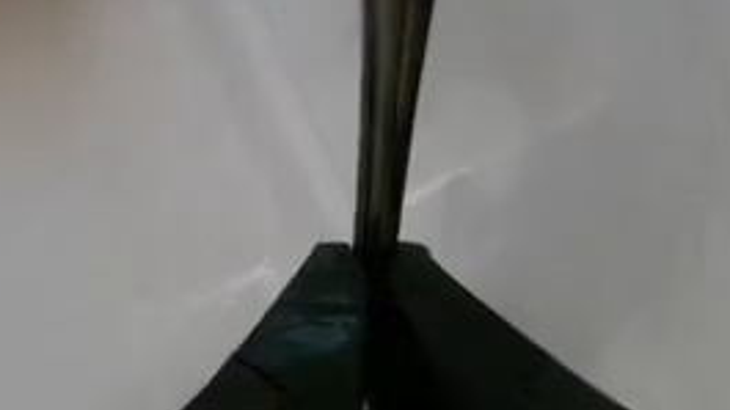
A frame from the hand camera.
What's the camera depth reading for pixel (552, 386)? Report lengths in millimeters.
73
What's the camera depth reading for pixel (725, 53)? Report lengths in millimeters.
318
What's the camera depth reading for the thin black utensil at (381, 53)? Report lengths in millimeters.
101
